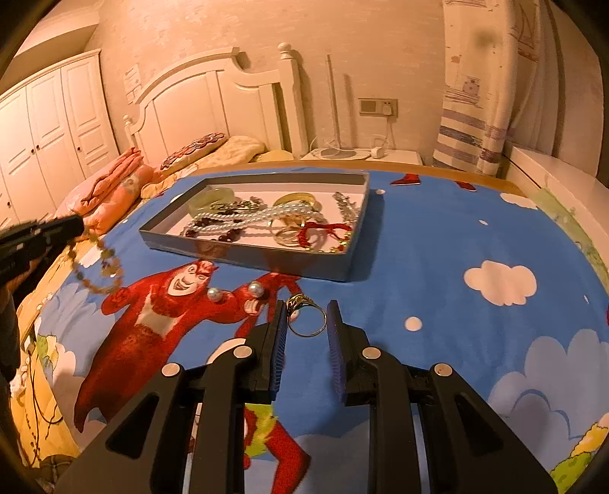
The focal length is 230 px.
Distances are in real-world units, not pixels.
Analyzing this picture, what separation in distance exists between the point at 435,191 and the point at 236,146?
0.975 m

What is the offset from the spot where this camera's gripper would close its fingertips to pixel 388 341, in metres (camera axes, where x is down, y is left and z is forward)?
(0.027, -0.056, 0.021)

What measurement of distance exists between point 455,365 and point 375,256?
0.127 m

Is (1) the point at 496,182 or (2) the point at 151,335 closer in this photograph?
(2) the point at 151,335

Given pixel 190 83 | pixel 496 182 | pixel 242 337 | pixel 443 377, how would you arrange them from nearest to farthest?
1. pixel 443 377
2. pixel 242 337
3. pixel 496 182
4. pixel 190 83

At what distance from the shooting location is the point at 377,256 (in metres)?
0.219

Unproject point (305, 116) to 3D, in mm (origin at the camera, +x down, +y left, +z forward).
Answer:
(-658, 5, 1007)

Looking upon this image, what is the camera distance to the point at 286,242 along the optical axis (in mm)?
251

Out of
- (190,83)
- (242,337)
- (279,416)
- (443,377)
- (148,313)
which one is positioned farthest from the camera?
(190,83)

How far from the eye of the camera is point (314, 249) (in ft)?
0.778

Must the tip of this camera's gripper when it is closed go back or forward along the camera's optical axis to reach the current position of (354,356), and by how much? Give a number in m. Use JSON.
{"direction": "back", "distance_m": 0.050}

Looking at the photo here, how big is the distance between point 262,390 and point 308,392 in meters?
0.081

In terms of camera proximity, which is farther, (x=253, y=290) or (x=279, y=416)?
(x=253, y=290)

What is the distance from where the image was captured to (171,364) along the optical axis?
65mm

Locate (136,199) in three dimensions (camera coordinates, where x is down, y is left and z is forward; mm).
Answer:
(-282, 933, 1015)

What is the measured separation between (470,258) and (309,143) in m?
1.065

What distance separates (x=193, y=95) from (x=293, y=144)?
71.4 cm

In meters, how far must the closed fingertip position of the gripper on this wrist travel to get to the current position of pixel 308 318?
0.050

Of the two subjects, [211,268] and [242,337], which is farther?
[211,268]

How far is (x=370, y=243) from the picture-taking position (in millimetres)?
235

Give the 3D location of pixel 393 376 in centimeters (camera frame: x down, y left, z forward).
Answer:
(4.1, -2.8, 6.5)

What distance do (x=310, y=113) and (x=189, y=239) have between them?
1008 mm

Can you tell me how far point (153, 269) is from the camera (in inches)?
9.99

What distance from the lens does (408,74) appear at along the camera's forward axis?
711mm

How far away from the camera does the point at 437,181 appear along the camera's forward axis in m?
0.326

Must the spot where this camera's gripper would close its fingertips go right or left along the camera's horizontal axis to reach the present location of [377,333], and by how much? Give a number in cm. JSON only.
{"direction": "right", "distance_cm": 5.0}

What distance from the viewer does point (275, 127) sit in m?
1.053
